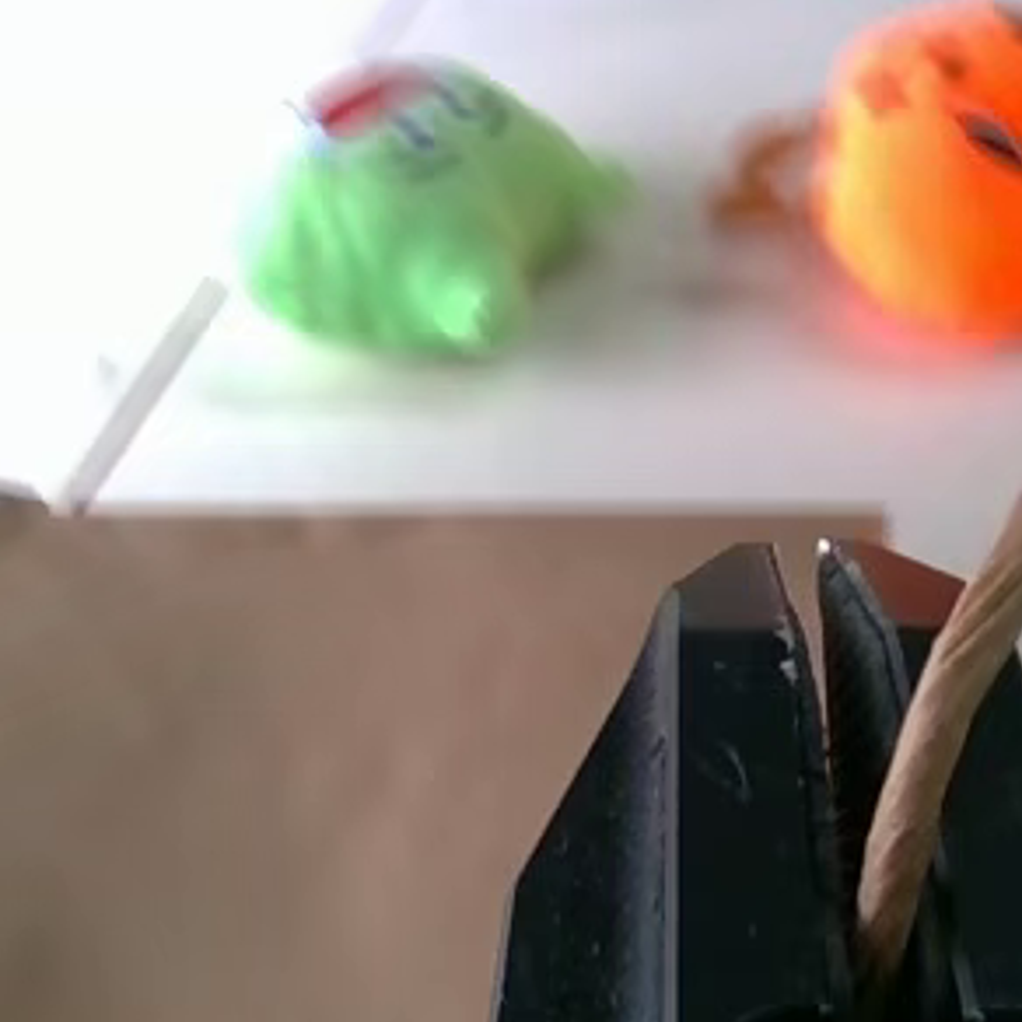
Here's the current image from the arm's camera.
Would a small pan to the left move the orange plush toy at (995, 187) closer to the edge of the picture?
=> yes
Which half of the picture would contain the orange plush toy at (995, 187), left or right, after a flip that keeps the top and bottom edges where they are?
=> left
